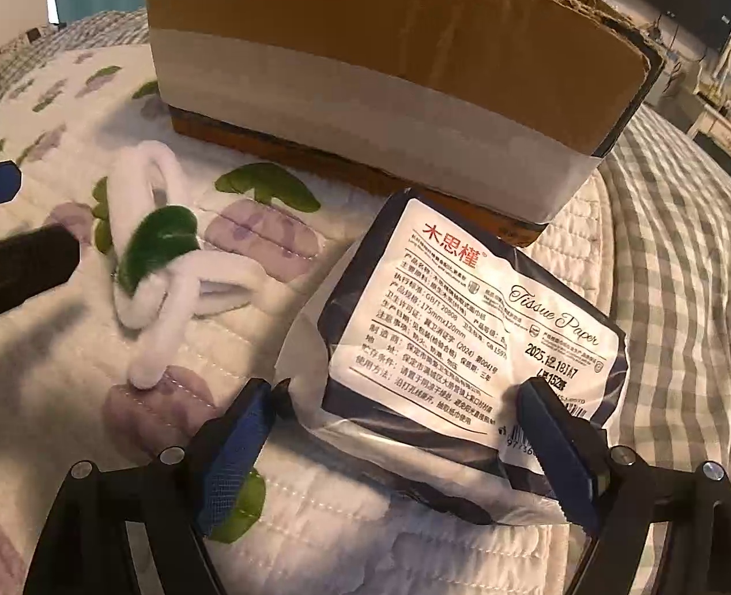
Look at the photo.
Query: How far is the spot at pixel column 272, row 150 from the spot at pixel column 361, row 154 (centimetres)? Leave out the unit.
Result: 4.3
Query: How far is the spot at pixel column 563, row 422 from the spot at pixel column 594, row 97 (centimetres)? Leave out the unit.
Result: 9.1
Query: How far is the spot at pixel column 541, row 367 from the spot at pixel column 588, row 57 (centimetres)? Leave out the unit.
Result: 9.2
Query: Of the two, the spot at pixel column 639, row 210 and the spot at pixel column 588, row 57, which is closest to the camera?
Result: spot at pixel column 588, row 57
Query: What distance separates the spot at pixel column 541, row 367 from the camera (centimetres)? Leave out the unit.
Result: 9.5
